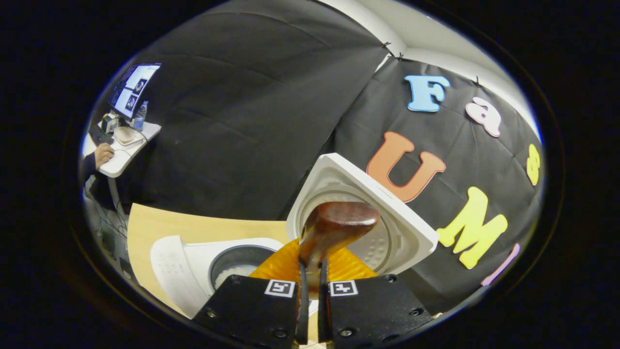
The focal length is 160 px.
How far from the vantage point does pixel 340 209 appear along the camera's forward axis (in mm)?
67

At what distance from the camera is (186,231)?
32.3 cm

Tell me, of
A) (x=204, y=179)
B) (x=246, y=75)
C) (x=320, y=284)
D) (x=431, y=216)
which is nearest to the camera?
(x=320, y=284)

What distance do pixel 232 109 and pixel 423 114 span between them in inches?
38.82

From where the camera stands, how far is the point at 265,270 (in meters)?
0.08

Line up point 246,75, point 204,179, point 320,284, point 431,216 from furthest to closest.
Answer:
point 204,179
point 246,75
point 431,216
point 320,284

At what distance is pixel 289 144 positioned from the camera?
2.499 feet

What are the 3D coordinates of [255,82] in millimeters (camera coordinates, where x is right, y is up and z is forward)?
(-308, 594, 653)

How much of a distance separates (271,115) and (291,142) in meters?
0.20

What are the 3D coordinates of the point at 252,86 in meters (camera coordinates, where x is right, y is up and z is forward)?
(-0.322, 0.566, 0.658)

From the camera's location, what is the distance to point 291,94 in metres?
0.70

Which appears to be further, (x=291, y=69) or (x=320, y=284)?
(x=291, y=69)

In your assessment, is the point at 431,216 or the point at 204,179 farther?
the point at 204,179

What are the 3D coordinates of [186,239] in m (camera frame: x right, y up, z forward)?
(-0.355, -0.196, 0.299)

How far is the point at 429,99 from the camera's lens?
527mm

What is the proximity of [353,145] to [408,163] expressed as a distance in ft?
0.93

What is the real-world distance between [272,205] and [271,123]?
0.53 metres

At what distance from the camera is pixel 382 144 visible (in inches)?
26.57

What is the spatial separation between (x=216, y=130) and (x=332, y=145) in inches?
25.66

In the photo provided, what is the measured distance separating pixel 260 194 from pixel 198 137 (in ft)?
1.70

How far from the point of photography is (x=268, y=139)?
2.513 feet

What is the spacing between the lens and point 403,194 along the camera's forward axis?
1.958 feet

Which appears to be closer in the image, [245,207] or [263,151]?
[263,151]
